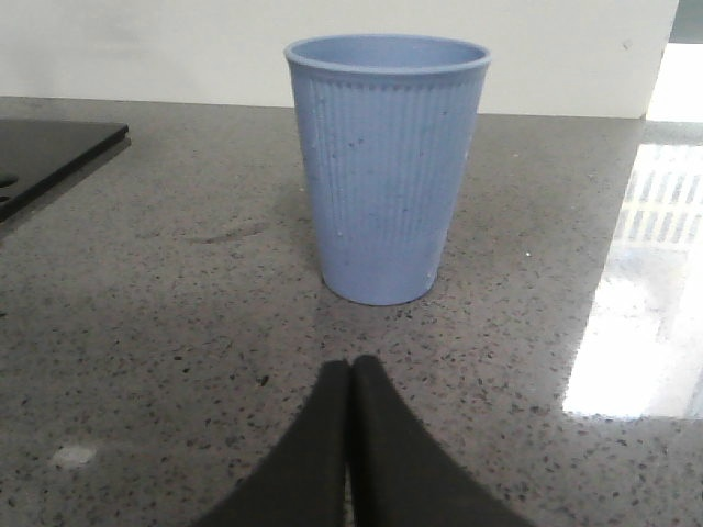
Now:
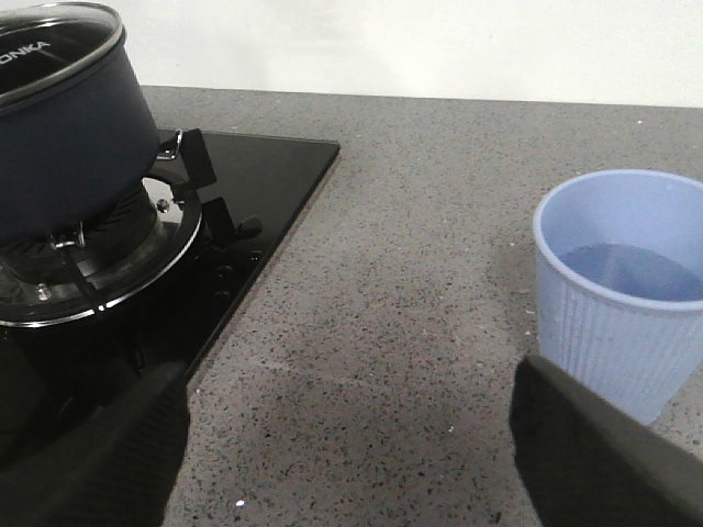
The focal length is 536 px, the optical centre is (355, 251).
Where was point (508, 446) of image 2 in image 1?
[282, 324]
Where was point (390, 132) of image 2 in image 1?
[187, 123]
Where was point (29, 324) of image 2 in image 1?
out of view
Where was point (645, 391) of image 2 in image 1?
[405, 219]
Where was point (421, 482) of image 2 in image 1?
[176, 364]
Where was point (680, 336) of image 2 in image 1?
[420, 121]
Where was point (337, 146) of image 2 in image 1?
[124, 127]
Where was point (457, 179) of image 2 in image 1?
[252, 152]
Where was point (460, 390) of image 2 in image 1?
[235, 289]
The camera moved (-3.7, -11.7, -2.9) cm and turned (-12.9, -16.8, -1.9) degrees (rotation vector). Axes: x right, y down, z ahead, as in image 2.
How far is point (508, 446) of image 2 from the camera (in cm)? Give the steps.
Match in image 1: (282, 324)
Lens distortion: small
Without the rotation = (282, 324) rotated by (12.9, 16.8, 1.9) degrees = (441, 202)
Shift in y = 202 − 446 = -244 px
Pixels from centre = 202 − 251 = -49 px
Depth = (focal length × move down − pixels from centre × move ahead) / shift = (536 × (-11.7) − (-49) × (-2.9)) / (-244) = (-6271.2 − 142.1) / (-244) = -6413.3 / (-244) = 26.3 cm
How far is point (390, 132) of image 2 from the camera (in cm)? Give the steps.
Match in image 1: (187, 123)
Lens distortion: small
Without the rotation = (187, 123) rotated by (12.9, 16.8, 1.9) degrees = (350, -8)
Shift in y = -8 − 132 = -140 px
Pixels from centre = -8 − 251 = -259 px
Depth = (focal length × move down − pixels from centre × move ahead) / shift = (536 × (-11.7) − (-259) × (-2.9)) / (-140) = (-6271.2 − 751.1) / (-140) = -7022.3 / (-140) = 50.2 cm
